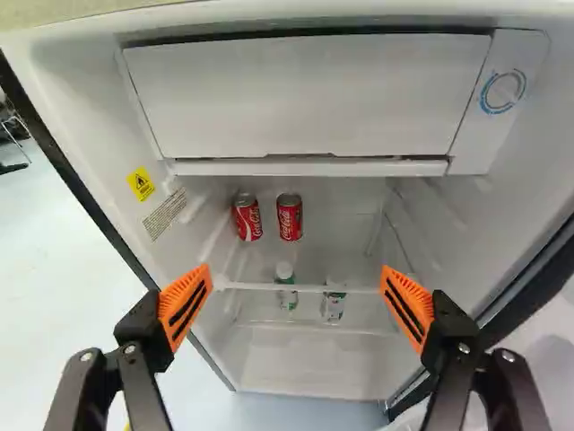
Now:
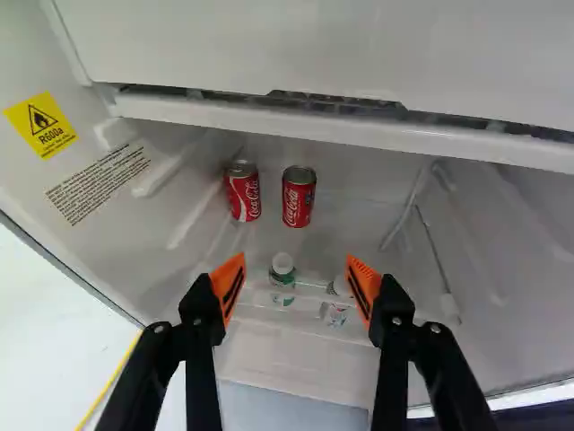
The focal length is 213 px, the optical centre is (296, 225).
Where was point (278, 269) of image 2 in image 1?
[281, 275]
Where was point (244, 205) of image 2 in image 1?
[249, 227]
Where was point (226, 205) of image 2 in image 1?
[235, 229]
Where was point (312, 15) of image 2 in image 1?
[283, 122]
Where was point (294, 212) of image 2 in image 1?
[288, 228]
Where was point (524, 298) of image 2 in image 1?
[451, 260]
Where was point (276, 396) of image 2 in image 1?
[293, 399]
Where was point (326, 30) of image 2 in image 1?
[290, 127]
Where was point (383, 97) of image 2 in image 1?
[324, 151]
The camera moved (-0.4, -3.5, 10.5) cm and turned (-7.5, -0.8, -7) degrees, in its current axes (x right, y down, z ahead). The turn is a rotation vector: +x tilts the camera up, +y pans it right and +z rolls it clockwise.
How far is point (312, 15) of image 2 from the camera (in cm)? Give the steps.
Match in image 1: (283, 122)
Lens distortion: small
With the camera's turn undone = (283, 122) rotated by (7.5, 0.8, 7) degrees = (300, 84)
Shift in y = 84 - 15 = 69 px
Pixels from centre = 84 - 225 = -141 px
Depth = (focal length × move down - pixels from centre × move ahead) / shift = (213 × (-3.5) - (-141) × 10.5) / 69 = (-745.5 - (-1480.5)) / 69 = 735 / 69 = 10.7 cm
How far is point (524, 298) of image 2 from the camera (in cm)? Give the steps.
Match in image 1: (451, 260)
Lens distortion: too large to triangulate
Depth ≈ 20.9 cm
